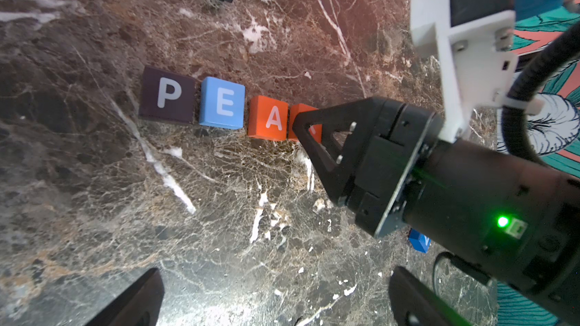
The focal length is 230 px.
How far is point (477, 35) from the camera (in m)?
0.125
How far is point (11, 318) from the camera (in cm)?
11.4
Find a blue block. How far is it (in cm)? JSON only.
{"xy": [222, 95], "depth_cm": 16.4}
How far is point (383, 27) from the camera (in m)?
0.310
